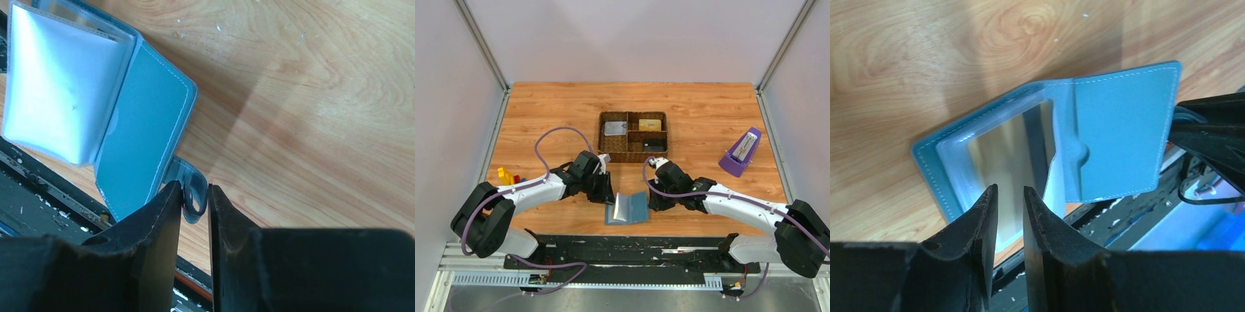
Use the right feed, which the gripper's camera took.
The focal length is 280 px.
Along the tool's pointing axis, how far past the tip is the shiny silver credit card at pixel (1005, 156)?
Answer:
Around 1.7 centimetres to go.
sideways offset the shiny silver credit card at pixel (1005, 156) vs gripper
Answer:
0.3 centimetres left, approximately.
